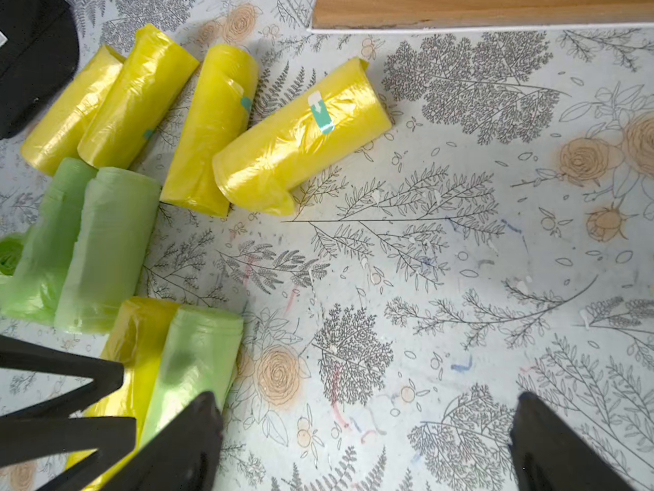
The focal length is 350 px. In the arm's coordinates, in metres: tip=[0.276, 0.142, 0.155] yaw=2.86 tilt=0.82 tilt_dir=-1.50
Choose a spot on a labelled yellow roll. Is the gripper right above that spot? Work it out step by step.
Labelled yellow roll: at (334, 118)
Where the gripper would land: (442, 362)
Error right in the picture ≈ -0.057 m
Error up in the picture ≈ 0.146 m
Picture right, in the arm's axes = (cos(yaw), sin(yaw)) = (cos(2.86), sin(2.86)) = (-0.961, 0.278)
Picture up, in the arm's axes = (-sin(yaw), cos(yaw)) = (-0.278, -0.961)
Move = error right · picture right + error up · picture up = -0.057 · (-0.961, 0.278) + 0.146 · (-0.278, -0.961) = (0.014, -0.156) m
Goal = tip + move = (0.276, 0.142) + (0.014, -0.156) = (0.290, -0.014) m
Length of the move = √(0.014² + (-0.156)²) = 0.157 m
Lined up (within 0.02 m)? 0.157 ≥ 0.02, so no
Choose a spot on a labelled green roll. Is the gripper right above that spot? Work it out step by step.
Labelled green roll: at (41, 273)
Where the gripper would land: (442, 362)
Error right in the picture ≈ -0.354 m
Error up in the picture ≈ 0.059 m
Picture right, in the arm's axes = (cos(yaw), sin(yaw)) = (cos(2.86), sin(2.86)) = (-0.961, 0.278)
Picture up, in the arm's axes = (-sin(yaw), cos(yaw)) = (-0.278, -0.961)
Move = error right · picture right + error up · picture up = -0.354 · (-0.961, 0.278) + 0.059 · (-0.278, -0.961) = (0.324, -0.155) m
Goal = tip + move = (0.276, 0.142) + (0.324, -0.155) = (0.600, -0.013) m
Length of the move = √(0.324² + (-0.155)²) = 0.359 m
Lined up (within 0.02 m)? 0.359 ≥ 0.02, so no
